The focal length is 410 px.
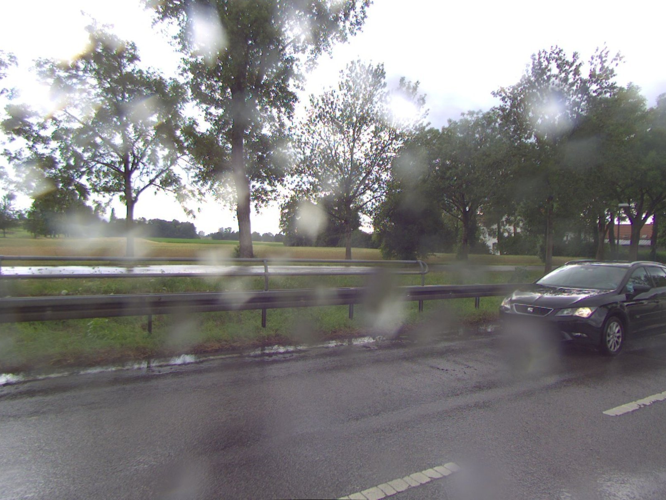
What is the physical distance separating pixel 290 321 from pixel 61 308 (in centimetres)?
373

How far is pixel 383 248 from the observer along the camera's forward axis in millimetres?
33786

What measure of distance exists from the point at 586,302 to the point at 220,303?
616cm

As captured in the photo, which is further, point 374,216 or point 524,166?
point 374,216

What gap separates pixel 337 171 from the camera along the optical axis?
31.4 meters

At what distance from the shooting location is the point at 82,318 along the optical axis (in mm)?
6699

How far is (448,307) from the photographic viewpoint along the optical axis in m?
10.1

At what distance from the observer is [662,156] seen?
97.5ft

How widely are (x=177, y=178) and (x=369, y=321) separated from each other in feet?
55.1

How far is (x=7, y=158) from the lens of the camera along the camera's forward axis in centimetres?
1666

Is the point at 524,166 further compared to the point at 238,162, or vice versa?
the point at 238,162

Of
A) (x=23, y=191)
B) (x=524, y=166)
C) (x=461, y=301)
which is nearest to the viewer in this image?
(x=461, y=301)

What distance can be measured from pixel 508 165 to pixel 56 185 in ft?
76.1

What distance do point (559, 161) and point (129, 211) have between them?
2323 centimetres

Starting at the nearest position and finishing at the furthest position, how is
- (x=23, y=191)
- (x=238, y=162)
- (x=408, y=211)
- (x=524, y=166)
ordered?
(x=23, y=191) < (x=524, y=166) < (x=238, y=162) < (x=408, y=211)

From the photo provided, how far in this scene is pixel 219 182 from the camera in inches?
1013

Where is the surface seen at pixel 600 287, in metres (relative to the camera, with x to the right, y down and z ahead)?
(4.50, 0.61, 7.04)

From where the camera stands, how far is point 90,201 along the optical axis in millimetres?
21993

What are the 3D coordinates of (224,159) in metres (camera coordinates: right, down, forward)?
(-6.76, -5.38, 25.39)

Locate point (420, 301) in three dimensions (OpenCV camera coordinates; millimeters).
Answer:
(2408, 1370, 11399)

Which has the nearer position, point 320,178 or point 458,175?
point 320,178

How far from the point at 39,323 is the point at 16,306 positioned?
1608 mm

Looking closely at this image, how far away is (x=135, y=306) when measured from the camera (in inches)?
242
